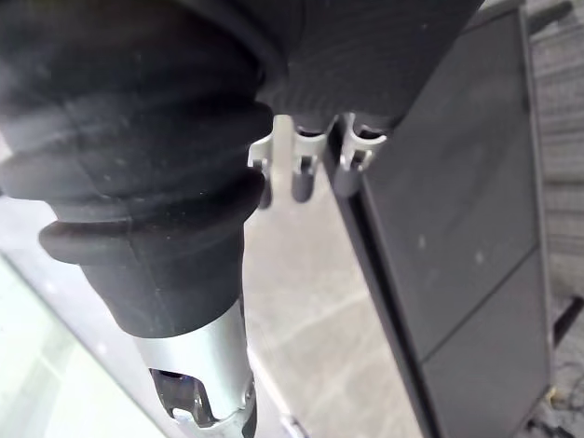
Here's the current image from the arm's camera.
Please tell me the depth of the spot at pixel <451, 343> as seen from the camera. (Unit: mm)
407 mm

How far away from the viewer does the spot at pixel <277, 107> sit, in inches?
3.5 in

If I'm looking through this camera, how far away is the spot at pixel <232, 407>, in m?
0.079 m

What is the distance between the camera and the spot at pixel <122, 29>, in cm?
3.9 cm

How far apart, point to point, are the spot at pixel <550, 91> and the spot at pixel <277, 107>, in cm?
73.5 cm

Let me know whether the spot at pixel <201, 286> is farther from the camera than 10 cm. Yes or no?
No

